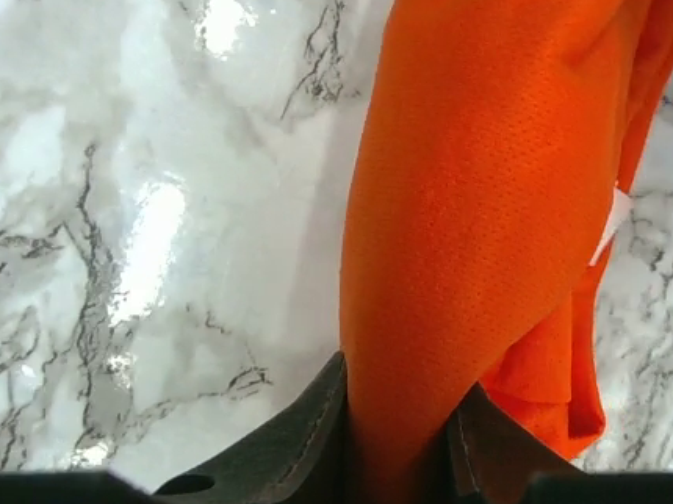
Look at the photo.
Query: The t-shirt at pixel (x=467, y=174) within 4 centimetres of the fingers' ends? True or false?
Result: false
